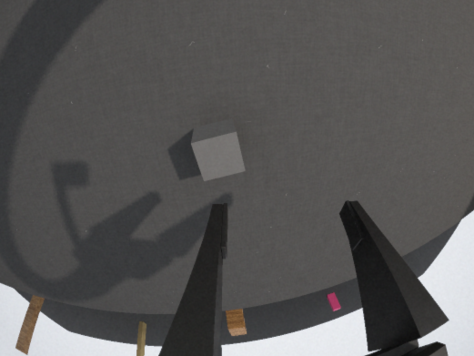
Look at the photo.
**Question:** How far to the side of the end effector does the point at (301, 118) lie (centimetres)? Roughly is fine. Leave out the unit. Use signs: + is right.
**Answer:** 3

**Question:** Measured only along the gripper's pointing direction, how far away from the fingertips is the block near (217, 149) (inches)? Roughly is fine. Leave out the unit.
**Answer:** 2

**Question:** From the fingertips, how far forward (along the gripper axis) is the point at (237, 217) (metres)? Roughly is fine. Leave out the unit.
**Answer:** 0.07

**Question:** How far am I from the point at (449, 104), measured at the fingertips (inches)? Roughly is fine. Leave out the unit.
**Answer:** 13

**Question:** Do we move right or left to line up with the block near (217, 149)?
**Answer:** left

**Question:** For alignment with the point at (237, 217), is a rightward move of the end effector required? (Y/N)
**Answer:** N

